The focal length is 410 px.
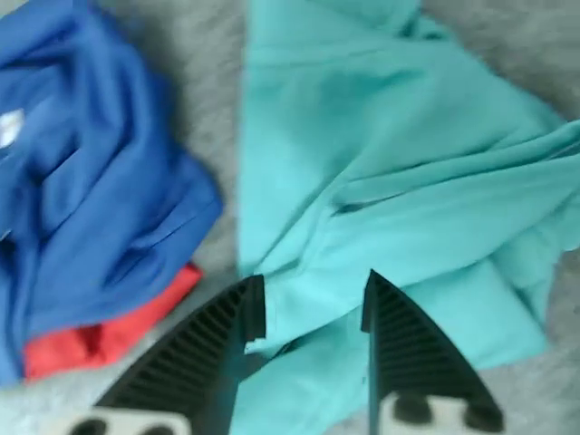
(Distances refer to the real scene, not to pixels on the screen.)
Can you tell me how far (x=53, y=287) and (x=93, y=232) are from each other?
0.031 m

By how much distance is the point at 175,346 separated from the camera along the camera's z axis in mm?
97

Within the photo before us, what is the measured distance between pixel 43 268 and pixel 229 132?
10.5cm

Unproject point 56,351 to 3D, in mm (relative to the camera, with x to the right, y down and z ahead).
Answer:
(-125, 72, 222)

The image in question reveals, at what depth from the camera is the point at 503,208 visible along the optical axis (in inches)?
7.07

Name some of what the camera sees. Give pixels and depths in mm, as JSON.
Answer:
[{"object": "teal shirt", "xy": [390, 181], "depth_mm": 189}, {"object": "blue shirt", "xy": [82, 200], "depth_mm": 181}]

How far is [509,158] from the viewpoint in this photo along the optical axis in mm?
179

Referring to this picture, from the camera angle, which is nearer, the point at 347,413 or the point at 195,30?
the point at 195,30

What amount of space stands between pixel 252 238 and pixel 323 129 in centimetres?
6.7

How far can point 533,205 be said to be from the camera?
17.7 cm

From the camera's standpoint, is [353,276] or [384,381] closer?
[384,381]

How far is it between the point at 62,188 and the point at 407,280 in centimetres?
16.1

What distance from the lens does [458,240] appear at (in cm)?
18.4

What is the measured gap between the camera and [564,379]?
202 mm

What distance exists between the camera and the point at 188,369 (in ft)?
0.298

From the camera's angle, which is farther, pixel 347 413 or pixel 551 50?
pixel 347 413

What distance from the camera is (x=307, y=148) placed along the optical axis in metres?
0.195

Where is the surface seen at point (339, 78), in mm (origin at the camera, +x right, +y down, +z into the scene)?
(23, -65, 189)
